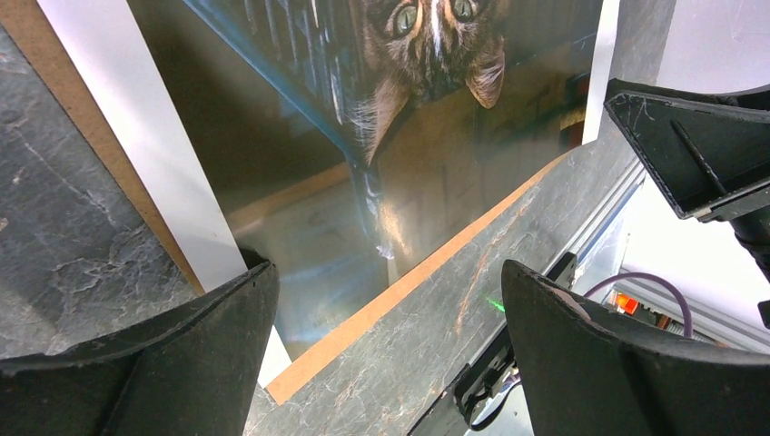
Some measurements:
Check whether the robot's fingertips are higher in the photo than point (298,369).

Yes.

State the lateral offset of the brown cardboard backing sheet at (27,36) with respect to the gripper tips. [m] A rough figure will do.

Should be 0.07 m to the left.

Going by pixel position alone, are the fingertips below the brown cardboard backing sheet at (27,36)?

Yes.

